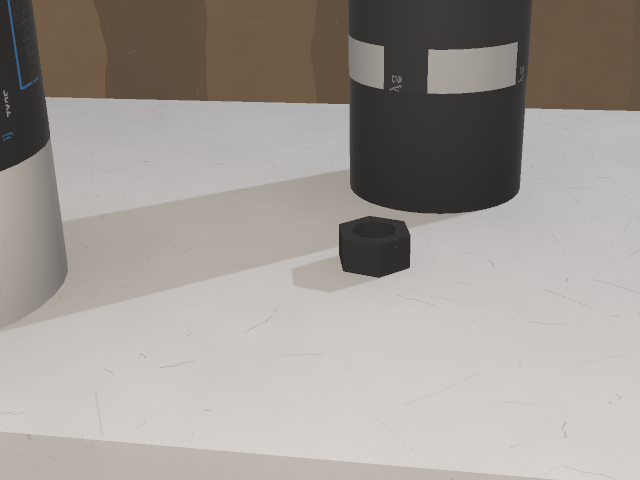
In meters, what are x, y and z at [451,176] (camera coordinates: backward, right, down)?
(-0.301, 0.042, -0.020)

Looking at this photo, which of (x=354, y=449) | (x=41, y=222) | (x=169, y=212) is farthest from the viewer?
(x=169, y=212)

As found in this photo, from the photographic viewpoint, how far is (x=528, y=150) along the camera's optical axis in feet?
1.205

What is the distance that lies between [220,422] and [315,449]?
0.074 ft

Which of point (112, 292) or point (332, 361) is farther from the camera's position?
point (112, 292)

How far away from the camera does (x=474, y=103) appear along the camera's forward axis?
29.3cm

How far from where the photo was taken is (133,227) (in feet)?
0.985

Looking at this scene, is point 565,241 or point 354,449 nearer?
point 354,449

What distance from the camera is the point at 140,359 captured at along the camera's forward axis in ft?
0.728

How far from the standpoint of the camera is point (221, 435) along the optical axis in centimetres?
19.2

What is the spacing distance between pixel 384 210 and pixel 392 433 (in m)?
0.128

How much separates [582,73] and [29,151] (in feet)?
1.846

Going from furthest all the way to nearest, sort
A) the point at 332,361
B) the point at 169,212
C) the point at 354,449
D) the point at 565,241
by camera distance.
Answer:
the point at 169,212, the point at 565,241, the point at 332,361, the point at 354,449

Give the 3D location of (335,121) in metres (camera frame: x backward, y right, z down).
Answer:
(-0.412, 0.007, -0.052)

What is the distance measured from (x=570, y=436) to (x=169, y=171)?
206 mm

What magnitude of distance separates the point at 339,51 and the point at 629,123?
13.75 inches

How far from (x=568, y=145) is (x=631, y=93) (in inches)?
15.14

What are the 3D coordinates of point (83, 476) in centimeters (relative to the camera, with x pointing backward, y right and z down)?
(-19.6, -5.0, 5.0)

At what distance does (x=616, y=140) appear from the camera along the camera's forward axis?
14.85 inches

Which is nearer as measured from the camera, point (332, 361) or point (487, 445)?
point (487, 445)

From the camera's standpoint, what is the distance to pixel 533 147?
1.216 feet

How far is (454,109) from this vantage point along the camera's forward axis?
292mm

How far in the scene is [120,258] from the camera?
0.277 meters
